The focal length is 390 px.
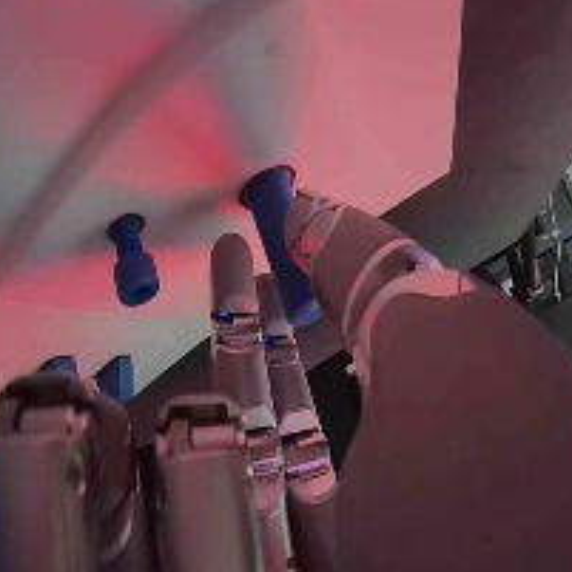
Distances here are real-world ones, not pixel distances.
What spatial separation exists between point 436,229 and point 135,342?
252 millimetres

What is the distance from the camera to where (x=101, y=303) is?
151 millimetres

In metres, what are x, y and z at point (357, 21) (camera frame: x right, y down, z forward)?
(0.018, -0.063, 0.104)

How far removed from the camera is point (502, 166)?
259 mm

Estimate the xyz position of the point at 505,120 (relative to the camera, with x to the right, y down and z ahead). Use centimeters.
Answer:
(12.4, -8.4, 19.8)

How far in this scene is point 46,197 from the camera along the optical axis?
98 mm

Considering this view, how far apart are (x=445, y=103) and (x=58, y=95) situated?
0.489ft

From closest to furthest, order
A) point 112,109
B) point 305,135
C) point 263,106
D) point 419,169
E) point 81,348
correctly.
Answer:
point 112,109 → point 263,106 → point 305,135 → point 81,348 → point 419,169

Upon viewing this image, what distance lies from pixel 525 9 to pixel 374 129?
0.07 meters

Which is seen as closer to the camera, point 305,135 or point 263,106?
point 263,106

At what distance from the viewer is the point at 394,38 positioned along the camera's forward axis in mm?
114

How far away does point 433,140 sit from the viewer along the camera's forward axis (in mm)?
184

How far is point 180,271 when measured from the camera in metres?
0.17

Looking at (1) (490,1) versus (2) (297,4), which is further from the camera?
(1) (490,1)

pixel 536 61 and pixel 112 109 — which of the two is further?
pixel 536 61

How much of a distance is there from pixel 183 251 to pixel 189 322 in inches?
2.98

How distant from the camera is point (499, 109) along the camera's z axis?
184 mm

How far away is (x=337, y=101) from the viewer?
0.13 metres

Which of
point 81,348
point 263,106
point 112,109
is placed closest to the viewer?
point 112,109

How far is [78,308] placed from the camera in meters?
0.14

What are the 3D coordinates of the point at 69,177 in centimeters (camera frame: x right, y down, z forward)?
(-5.8, -2.4, 9.6)

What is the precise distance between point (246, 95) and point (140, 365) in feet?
0.55
